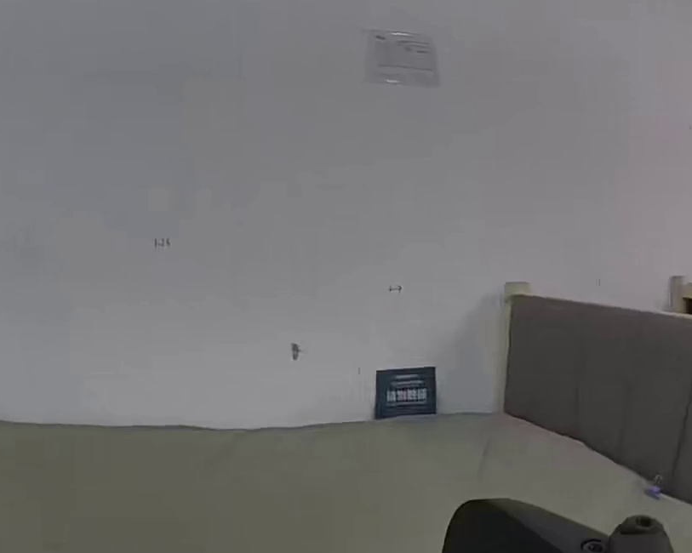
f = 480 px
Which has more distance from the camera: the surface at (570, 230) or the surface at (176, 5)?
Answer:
the surface at (570, 230)
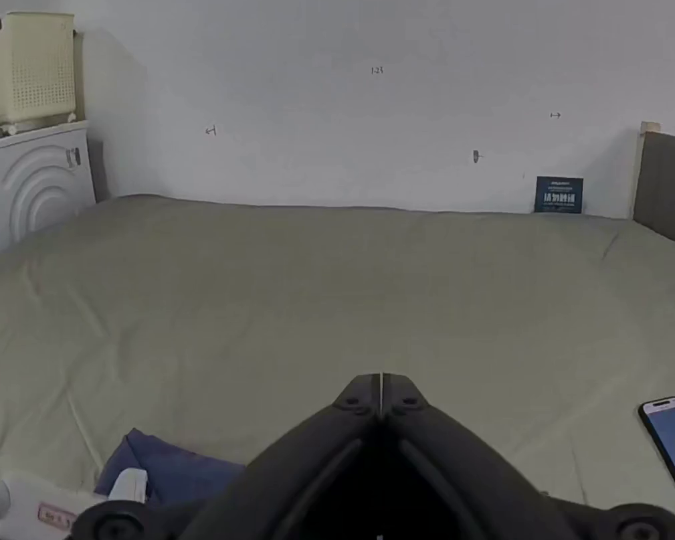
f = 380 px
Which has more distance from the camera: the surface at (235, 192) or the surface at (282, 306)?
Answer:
the surface at (235, 192)
